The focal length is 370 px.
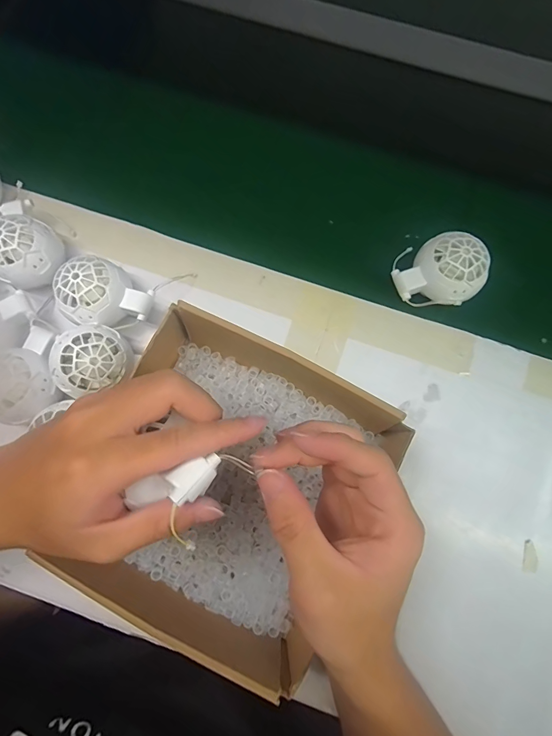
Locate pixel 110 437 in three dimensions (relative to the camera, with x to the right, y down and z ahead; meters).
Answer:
(-0.079, 0.033, 0.178)

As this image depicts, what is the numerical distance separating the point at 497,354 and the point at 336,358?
0.488 ft

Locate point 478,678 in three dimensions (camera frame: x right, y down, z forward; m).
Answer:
(0.160, 0.245, 0.294)

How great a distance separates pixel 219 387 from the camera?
0.330 m

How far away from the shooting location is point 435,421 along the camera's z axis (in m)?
0.336

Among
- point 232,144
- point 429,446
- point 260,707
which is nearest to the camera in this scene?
point 429,446

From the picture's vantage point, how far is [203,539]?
1.015 feet

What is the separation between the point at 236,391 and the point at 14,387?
175 millimetres

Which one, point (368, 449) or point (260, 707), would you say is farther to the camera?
point (260, 707)

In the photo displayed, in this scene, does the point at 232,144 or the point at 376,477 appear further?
the point at 232,144

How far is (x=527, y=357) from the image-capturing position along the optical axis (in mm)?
347

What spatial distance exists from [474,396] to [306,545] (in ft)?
0.778

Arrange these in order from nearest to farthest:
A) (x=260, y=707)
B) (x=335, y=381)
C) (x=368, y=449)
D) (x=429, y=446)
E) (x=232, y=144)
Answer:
(x=368, y=449) < (x=335, y=381) < (x=429, y=446) < (x=260, y=707) < (x=232, y=144)

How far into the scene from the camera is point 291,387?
33.2cm

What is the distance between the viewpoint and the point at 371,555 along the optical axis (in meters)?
0.182

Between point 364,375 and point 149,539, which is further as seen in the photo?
point 364,375

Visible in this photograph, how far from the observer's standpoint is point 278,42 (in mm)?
456

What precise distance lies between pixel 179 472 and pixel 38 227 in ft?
0.913

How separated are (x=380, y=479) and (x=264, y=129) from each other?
515mm

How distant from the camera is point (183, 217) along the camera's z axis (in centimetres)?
58.1

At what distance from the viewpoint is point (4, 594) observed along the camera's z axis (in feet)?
1.238

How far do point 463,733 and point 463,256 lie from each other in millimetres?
371

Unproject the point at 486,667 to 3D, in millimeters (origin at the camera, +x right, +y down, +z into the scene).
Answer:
(168, 238, 297)
